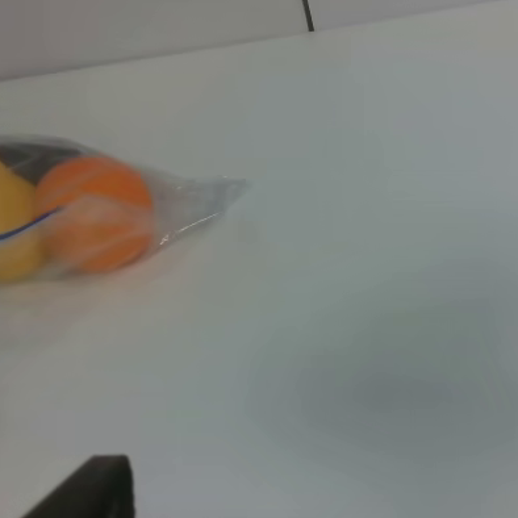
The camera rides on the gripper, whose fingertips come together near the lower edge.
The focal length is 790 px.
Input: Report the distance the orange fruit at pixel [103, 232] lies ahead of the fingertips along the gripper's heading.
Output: Close to 394 mm.
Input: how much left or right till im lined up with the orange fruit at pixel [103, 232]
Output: Roughly 134 mm left for the orange fruit at pixel [103, 232].
